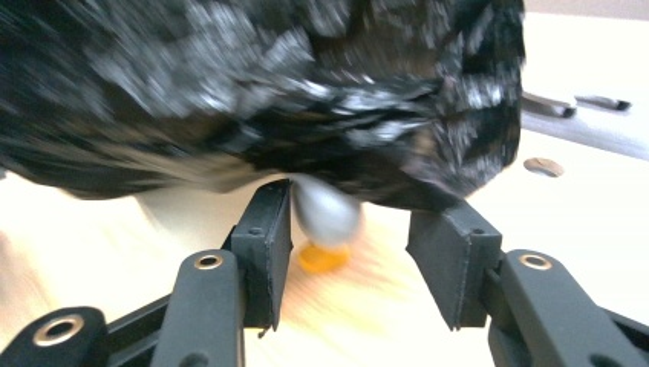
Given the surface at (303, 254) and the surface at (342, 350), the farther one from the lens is the surface at (303, 254).
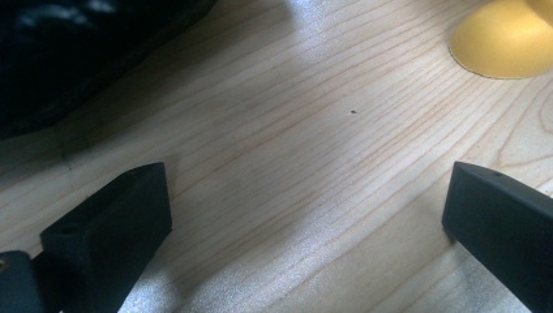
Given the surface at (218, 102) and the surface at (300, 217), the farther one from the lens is the surface at (218, 102).
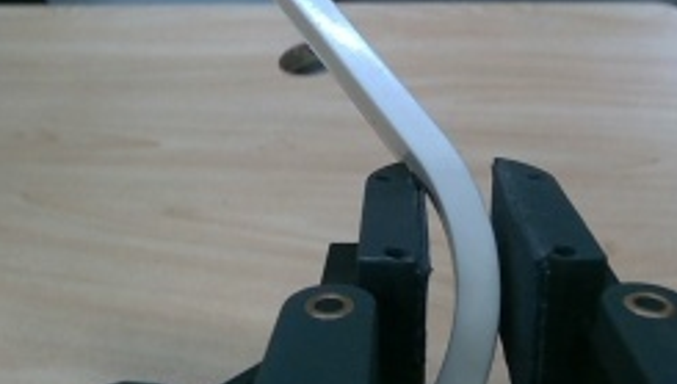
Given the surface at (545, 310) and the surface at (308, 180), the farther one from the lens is the surface at (308, 180).
